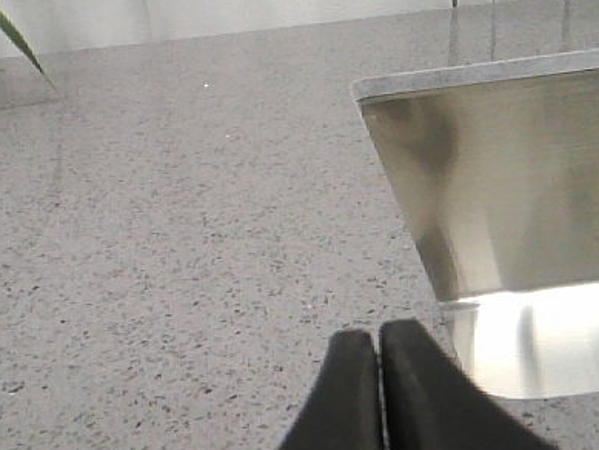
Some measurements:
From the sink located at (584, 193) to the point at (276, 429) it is 42 cm.
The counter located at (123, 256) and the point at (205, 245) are 4 cm apart.
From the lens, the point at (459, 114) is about 55 cm away.
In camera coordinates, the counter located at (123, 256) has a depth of 35 cm.
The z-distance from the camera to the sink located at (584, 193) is 58 cm.
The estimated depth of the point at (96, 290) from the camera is 33 cm.
